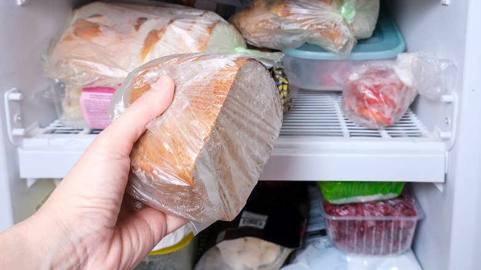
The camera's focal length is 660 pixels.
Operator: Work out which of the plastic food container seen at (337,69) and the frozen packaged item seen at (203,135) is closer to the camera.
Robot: The frozen packaged item.
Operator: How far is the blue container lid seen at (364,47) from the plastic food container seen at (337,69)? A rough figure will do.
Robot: About 4 centimetres.
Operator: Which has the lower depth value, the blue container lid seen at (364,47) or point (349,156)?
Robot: Point (349,156).
